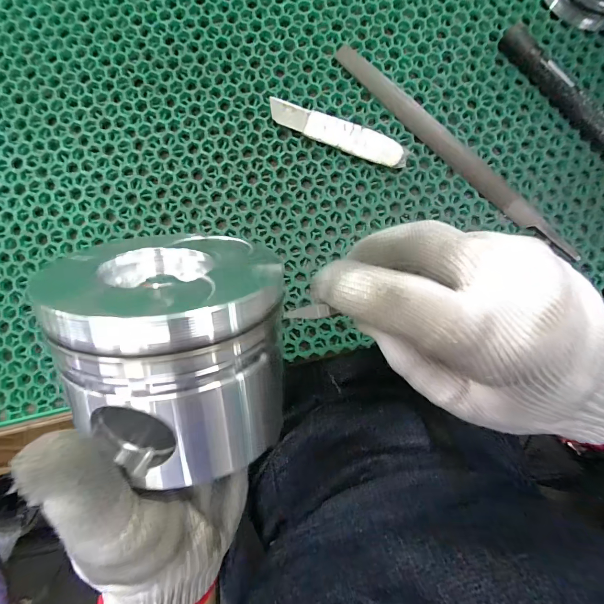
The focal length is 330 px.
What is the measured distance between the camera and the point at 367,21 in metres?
0.266

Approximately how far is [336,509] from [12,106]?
401mm

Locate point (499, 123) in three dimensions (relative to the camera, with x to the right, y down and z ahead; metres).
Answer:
(0.158, -0.143, 0.263)

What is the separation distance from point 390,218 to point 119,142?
219mm

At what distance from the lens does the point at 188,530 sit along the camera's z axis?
15.1cm

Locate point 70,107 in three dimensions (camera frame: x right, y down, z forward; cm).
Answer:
(-18.1, -15.1, 25.6)

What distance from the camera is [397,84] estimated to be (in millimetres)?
261

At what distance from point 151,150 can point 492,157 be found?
0.882 feet

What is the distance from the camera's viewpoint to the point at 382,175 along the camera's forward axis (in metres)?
0.260

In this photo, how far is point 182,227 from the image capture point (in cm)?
25.2

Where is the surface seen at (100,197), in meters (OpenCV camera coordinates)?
(-0.154, -0.080, 0.252)

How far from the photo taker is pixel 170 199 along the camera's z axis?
25.4 cm

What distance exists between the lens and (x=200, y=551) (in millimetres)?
156

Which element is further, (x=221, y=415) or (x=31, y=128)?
(x=31, y=128)

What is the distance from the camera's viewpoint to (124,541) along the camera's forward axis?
0.121 metres

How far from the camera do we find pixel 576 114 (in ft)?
0.830

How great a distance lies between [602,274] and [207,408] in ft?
1.012

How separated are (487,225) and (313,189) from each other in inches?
5.53

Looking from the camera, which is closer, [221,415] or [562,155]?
[221,415]

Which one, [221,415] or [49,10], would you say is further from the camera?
[49,10]
